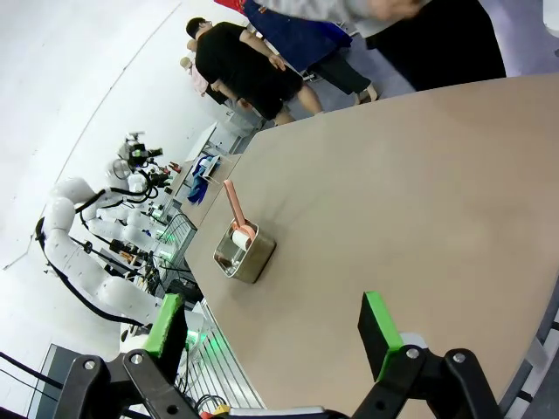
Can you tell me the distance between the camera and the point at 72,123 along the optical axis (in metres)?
3.670

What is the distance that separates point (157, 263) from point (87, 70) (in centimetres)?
341.8

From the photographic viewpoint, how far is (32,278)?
3.406 metres

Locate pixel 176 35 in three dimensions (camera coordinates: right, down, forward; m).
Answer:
(-1.581, -2.762, 4.099)

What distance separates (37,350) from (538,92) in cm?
436.7

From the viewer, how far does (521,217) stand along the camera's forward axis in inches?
10.51

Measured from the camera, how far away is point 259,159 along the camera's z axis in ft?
3.482

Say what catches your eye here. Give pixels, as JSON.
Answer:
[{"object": "pan", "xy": [244, 251]}]

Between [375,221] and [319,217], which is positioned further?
[319,217]

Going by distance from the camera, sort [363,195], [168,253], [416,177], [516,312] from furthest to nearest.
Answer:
[168,253] > [363,195] > [416,177] > [516,312]

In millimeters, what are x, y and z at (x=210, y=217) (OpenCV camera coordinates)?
(-264, 4, 1180)

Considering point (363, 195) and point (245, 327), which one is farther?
point (245, 327)

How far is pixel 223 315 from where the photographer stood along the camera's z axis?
697 millimetres

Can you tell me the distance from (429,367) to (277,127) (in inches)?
41.98

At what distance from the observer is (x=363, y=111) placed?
0.653 m

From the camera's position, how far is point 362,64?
9.525 ft

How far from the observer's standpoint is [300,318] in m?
0.483

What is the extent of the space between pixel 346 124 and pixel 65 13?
205.60 inches
